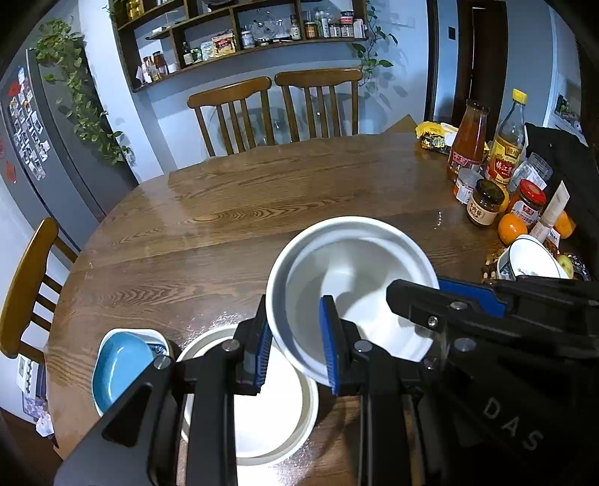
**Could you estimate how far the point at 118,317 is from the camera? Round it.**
28 cm

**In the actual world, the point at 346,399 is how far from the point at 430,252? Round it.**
23 cm

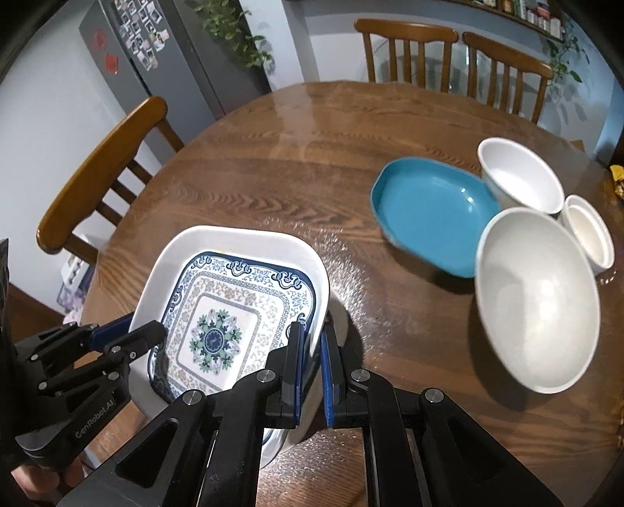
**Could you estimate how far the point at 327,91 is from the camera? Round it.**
41 cm

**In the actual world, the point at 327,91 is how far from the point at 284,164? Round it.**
27 cm

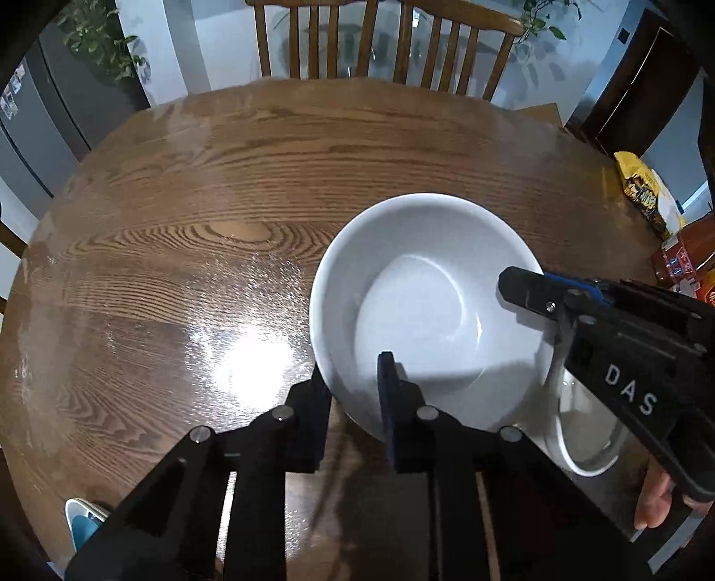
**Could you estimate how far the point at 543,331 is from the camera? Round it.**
12 cm

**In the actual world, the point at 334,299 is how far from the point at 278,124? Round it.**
22 cm

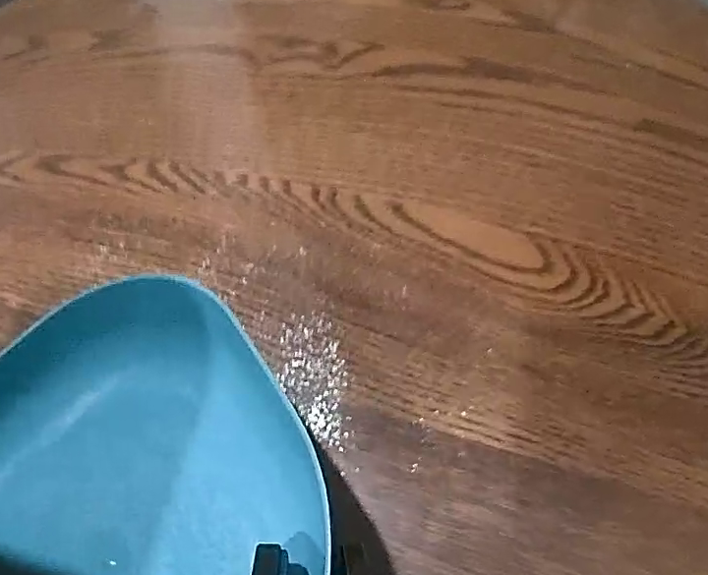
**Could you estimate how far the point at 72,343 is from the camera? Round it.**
16 cm

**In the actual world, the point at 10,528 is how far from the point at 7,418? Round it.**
3 cm

